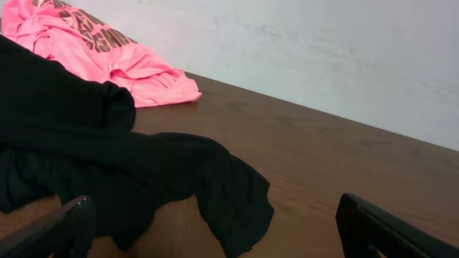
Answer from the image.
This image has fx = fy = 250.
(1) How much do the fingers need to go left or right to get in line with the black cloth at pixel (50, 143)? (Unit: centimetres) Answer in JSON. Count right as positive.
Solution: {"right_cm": -14.5}
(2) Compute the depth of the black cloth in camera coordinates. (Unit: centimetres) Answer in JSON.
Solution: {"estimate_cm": 22.8}
